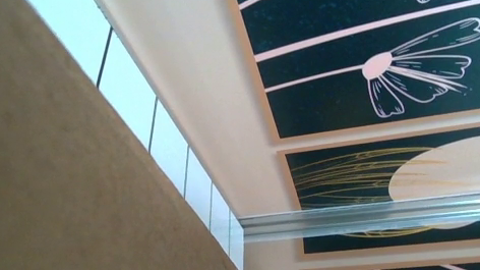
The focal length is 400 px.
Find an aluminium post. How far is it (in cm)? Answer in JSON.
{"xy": [391, 211], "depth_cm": 76.9}
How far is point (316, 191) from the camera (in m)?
0.737
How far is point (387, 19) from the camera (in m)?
0.412
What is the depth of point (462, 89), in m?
0.497
